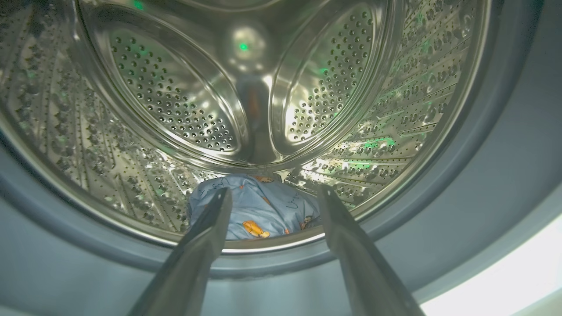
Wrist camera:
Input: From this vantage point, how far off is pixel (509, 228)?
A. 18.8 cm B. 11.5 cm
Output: B
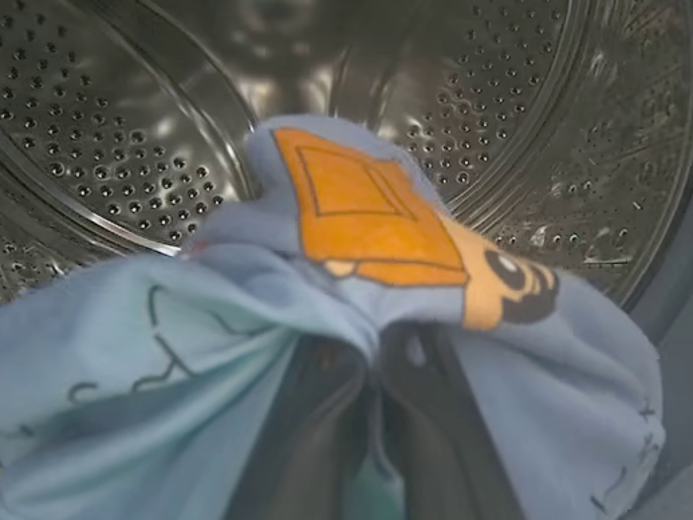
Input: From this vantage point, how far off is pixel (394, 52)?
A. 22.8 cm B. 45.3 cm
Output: B
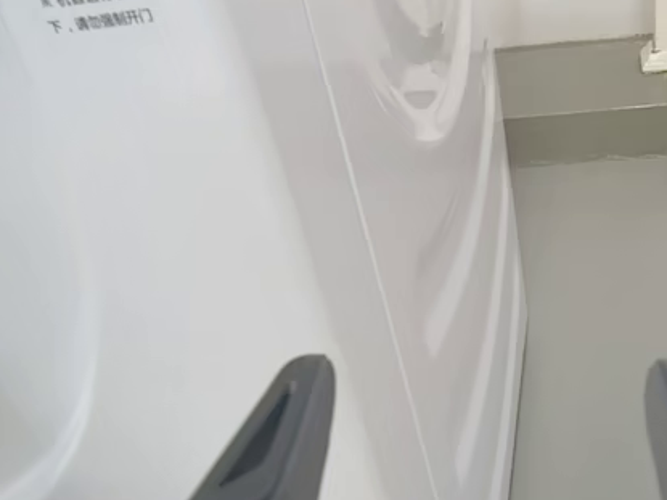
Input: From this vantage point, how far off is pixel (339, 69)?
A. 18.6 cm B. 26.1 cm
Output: B
